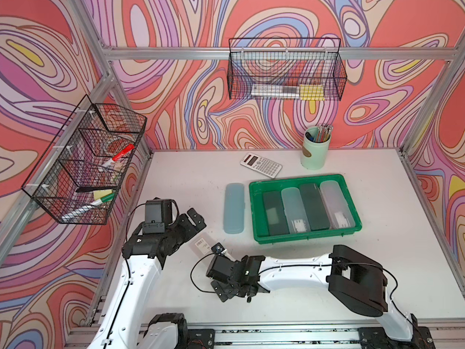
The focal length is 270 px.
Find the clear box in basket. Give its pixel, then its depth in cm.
(261, 91), 83.2 cm
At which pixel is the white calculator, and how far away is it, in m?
(269, 168), 1.150 m
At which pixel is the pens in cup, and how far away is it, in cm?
(323, 132), 106.2 cm
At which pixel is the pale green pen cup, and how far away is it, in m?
(314, 155), 1.099 m
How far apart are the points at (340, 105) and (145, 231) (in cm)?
87.6
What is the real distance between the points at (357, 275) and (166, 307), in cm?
60.8
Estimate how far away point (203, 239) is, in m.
0.93
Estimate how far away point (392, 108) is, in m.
1.11
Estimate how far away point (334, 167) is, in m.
1.18
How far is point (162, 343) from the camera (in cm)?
57.2
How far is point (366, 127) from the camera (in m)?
1.18
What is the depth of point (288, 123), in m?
1.17
